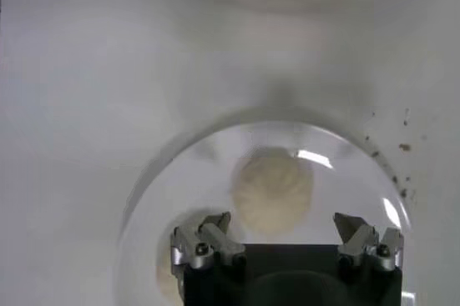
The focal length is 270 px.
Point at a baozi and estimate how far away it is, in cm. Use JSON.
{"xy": [273, 191], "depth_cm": 28.7}
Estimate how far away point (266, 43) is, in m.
0.29
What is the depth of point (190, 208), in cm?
27.2
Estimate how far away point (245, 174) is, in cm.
28.2
